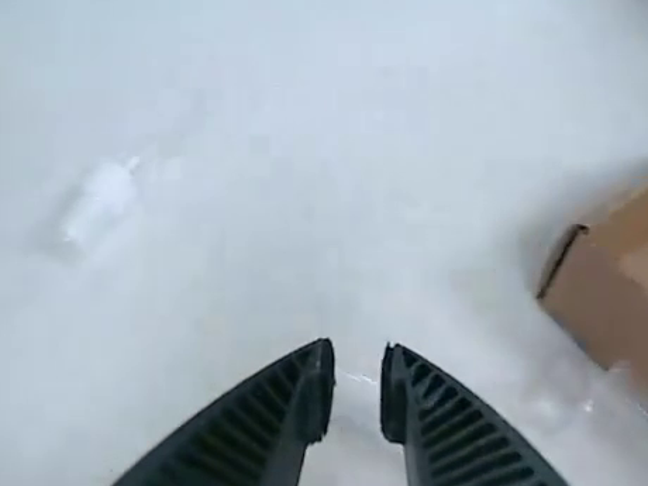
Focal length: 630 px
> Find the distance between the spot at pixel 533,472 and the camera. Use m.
Around 0.089 m.
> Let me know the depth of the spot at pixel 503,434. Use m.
Close to 0.098 m.
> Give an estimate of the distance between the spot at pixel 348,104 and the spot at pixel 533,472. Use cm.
Roughly 29.2 cm.
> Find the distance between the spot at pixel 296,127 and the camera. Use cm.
Roughly 33.7 cm from the viewpoint.
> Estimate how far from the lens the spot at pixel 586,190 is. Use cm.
33.7 cm from the camera.
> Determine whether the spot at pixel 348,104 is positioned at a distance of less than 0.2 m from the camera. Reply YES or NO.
NO.
